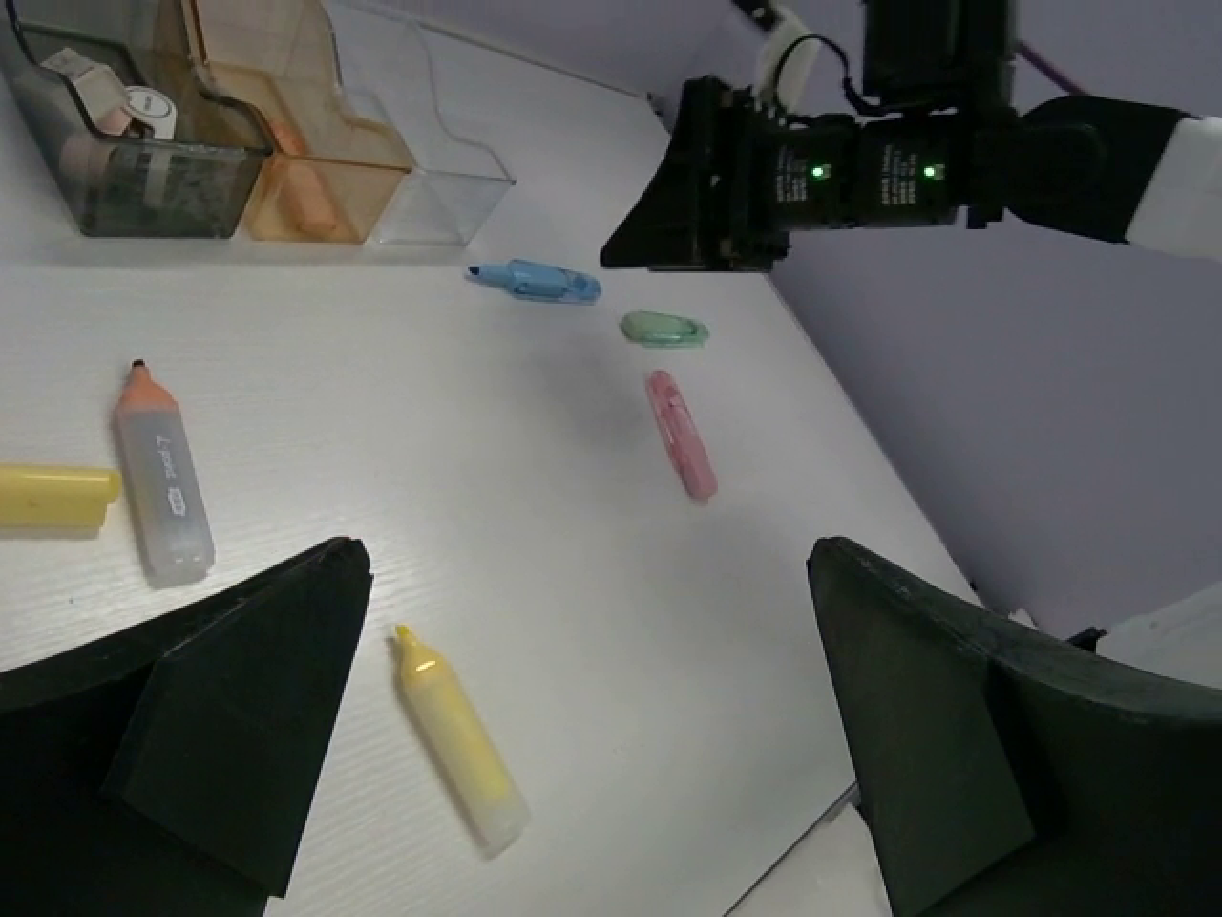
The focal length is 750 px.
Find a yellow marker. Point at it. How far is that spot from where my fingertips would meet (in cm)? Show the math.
Where the fingertips would meet: at (586, 550), depth ≈ 14.9 cm
Yellow marker: at (451, 726), depth ≈ 32.1 cm
Forward = object depth - fingertip depth = 32.1 - 14.9 = 17.2 cm
Right of the fingertips ≈ -6.5 cm
Down from the fingertips ≈ 9.5 cm
Distance = √(forward² + right² + down²) = √(17.2² + (-6.5)² + 9.5²) = 20.7 cm
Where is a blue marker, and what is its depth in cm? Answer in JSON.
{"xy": [524, 277], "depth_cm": 52.5}
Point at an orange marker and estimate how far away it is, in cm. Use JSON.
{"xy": [163, 486], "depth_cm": 30.1}
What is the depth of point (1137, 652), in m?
0.41
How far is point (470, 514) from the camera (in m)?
0.40
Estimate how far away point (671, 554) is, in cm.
47.9
